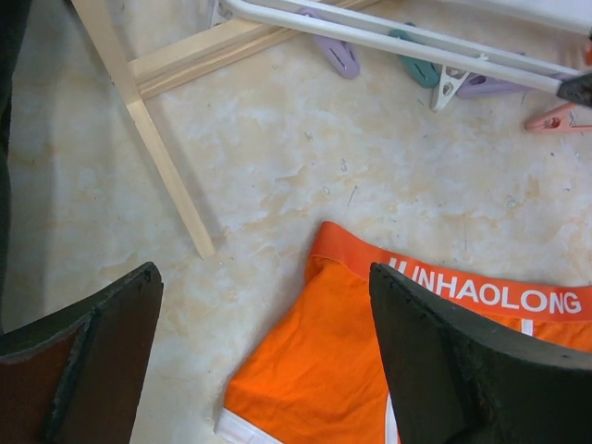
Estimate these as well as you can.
left/right shift for the orange clip located at (545, 124):
25cm to the right
fingertip-to-teal clip located at (423, 71) distance:
27cm
lateral gap from the jaws to the purple clip located at (338, 50):
6cm to the right
TCP to the purple clip located at (338, 50) along tool axis:
23cm
required lateral move for the underwear:
right
fingertip plane to the orange clip located at (545, 124):
21cm
